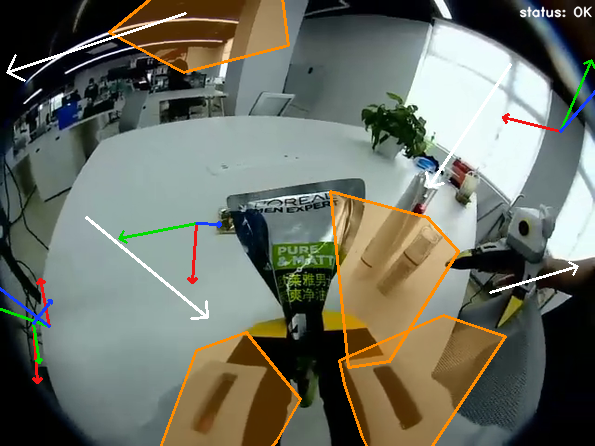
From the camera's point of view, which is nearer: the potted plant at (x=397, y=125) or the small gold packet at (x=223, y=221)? small gold packet
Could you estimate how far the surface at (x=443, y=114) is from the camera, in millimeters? 1605
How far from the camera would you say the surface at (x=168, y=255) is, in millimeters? 238
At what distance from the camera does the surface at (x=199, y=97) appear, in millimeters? 1688
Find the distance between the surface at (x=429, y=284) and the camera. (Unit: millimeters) 313
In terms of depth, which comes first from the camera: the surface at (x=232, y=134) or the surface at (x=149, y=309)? surface at (x=149, y=309)
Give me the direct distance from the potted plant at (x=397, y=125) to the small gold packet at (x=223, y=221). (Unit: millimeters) 871
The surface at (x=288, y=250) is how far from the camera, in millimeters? 112
